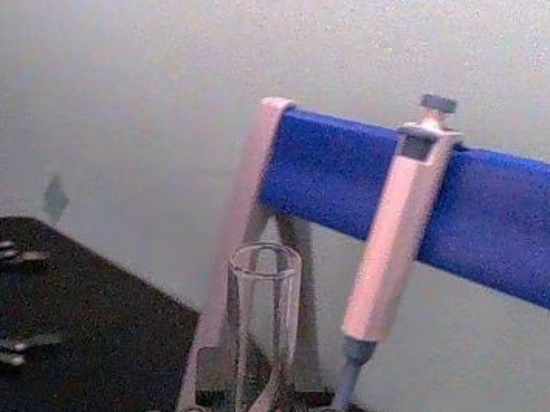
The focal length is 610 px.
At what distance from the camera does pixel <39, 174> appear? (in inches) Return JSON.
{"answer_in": 35.3}
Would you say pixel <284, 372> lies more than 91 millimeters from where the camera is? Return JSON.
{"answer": true}
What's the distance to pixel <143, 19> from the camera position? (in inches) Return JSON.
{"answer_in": 26.3}
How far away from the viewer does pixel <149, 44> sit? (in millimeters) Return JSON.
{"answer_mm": 670}
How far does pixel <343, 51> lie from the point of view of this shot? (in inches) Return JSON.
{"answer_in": 19.9}
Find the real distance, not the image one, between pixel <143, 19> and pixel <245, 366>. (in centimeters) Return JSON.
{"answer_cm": 59.6}
